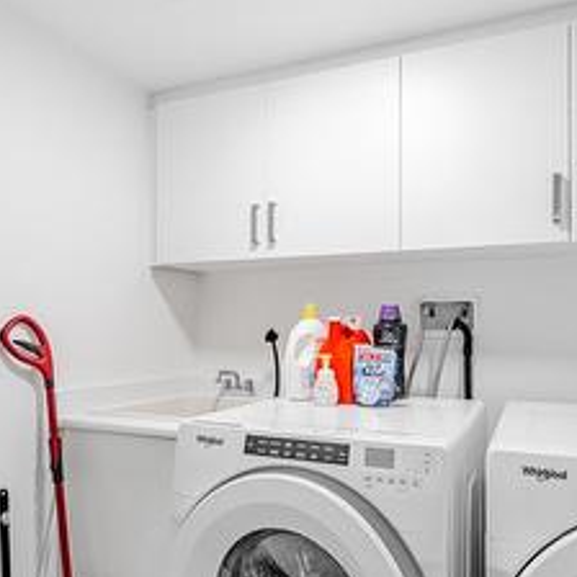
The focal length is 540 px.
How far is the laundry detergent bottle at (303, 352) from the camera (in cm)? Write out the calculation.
Edges: (311, 303), (293, 401)
Real size: about 32.3 cm
Size in the image = sqrt((311 - 293)^2 + (401 - 303)^2) = 100 px
Depth = focal length * real size / size in the image = 540 * 32.3 / 100 = 174.4 cm
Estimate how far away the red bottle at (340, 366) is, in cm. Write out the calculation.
Edges: (357, 325), (337, 401)
Real size: about 24.8 cm
Size in the image = sqrt((357 - 337)^2 + (401 - 325)^2) = 79 px
Depth = focal length * real size / size in the image = 540 * 24.8 / 79 = 169.5 cm
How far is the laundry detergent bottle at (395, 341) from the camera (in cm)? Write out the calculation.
Edges: (397, 304), (397, 397)
Real size: about 32.0 cm
Size in the image = 397 - 304 = 93 px
Depth = focal length * real size / size in the image = 540 * 32.0 / 93 = 185.8 cm
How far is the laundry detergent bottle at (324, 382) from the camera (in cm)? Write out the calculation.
Edges: (326, 353), (326, 405)
Real size: about 16.3 cm
Size in the image = 405 - 353 = 52 px
Depth = focal length * real size / size in the image = 540 * 16.3 / 52 = 169.3 cm
